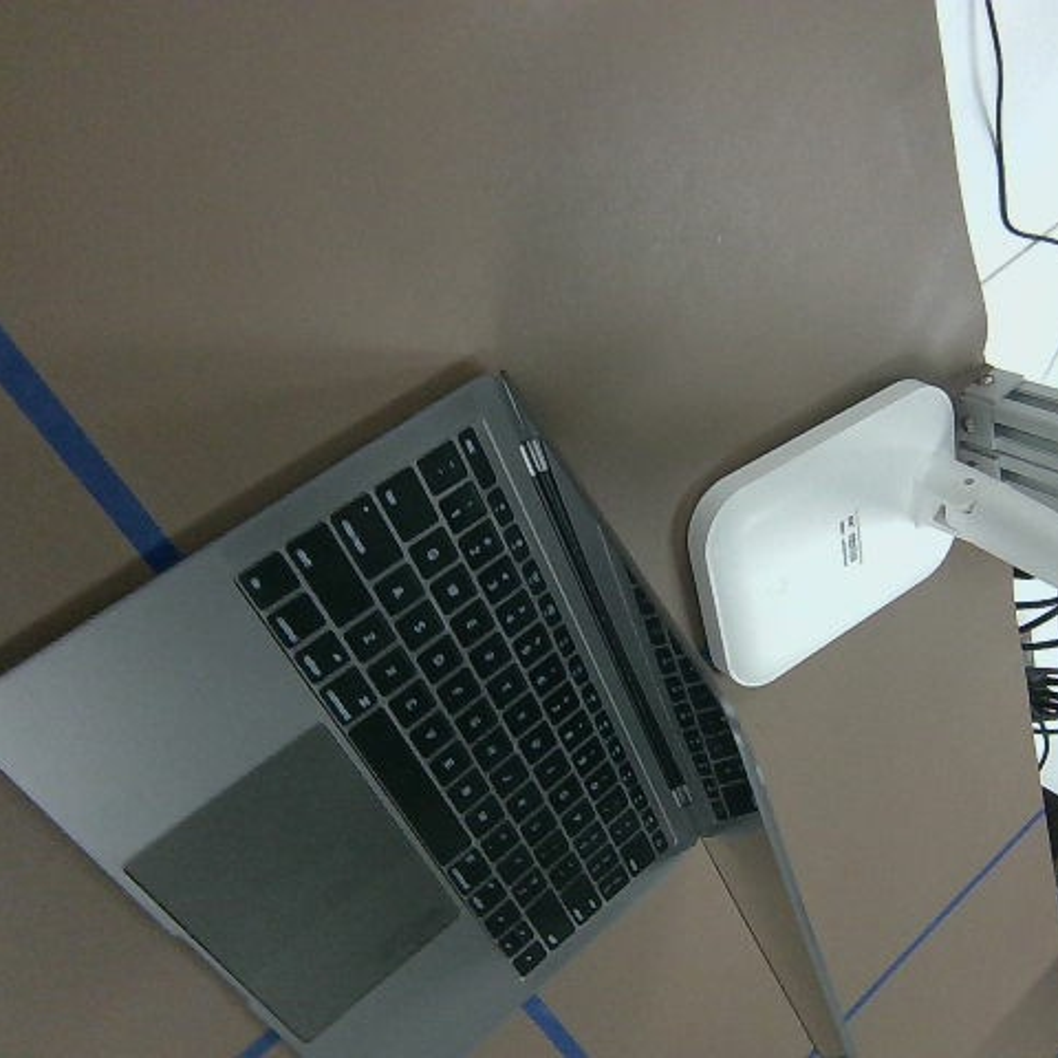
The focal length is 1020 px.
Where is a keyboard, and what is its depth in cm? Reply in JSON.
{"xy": [419, 618], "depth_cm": 40.4}
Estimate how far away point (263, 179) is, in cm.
32.1
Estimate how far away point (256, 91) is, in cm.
31.1
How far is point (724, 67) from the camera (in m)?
0.405
